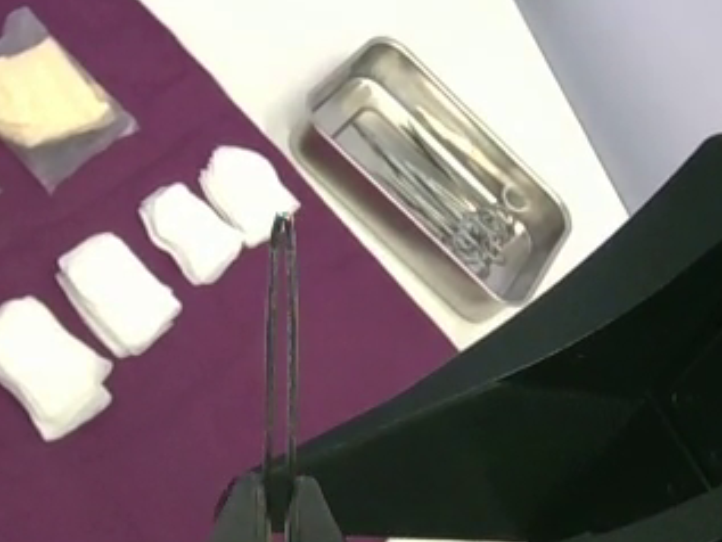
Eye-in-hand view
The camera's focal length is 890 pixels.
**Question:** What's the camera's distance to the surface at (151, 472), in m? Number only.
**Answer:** 0.523

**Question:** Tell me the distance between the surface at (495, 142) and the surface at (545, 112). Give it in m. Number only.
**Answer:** 0.168

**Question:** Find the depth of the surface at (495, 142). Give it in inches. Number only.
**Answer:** 31.8

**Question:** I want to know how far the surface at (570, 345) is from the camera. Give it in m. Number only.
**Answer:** 0.172

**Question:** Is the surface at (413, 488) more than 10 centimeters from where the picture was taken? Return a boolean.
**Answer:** true

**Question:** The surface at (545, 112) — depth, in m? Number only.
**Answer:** 0.951

